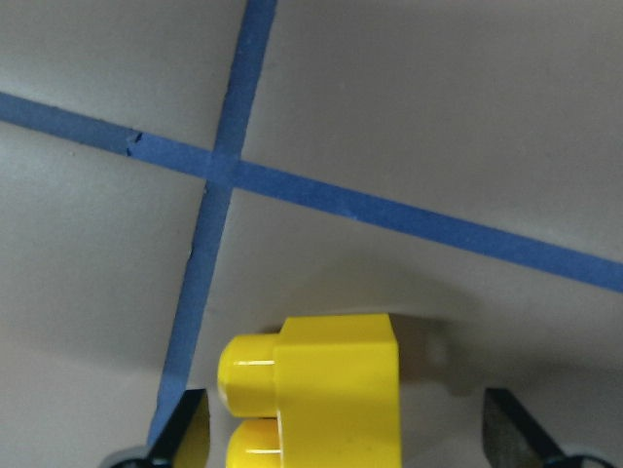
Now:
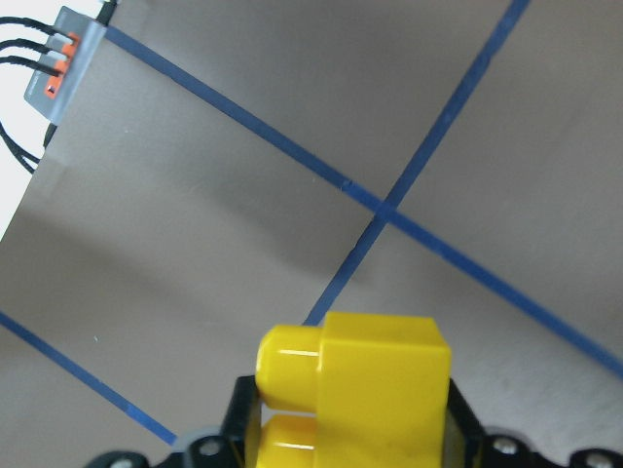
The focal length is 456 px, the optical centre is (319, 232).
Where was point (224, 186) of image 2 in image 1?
out of view
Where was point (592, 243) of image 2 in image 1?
out of view
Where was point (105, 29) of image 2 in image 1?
out of view
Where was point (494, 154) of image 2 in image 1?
out of view
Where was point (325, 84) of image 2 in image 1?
out of view
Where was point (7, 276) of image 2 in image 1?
out of view
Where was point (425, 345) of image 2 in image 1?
moved
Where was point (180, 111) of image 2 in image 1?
out of view
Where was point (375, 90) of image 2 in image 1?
out of view
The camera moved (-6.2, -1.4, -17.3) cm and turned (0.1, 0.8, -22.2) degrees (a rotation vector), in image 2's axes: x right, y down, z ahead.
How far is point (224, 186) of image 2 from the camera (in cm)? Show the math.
Same point in image 1: out of view, so can't triangulate
Depth ≈ 34.2 cm
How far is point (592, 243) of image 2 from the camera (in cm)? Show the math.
Same point in image 1: out of view, so can't triangulate
Depth ≈ 32.4 cm
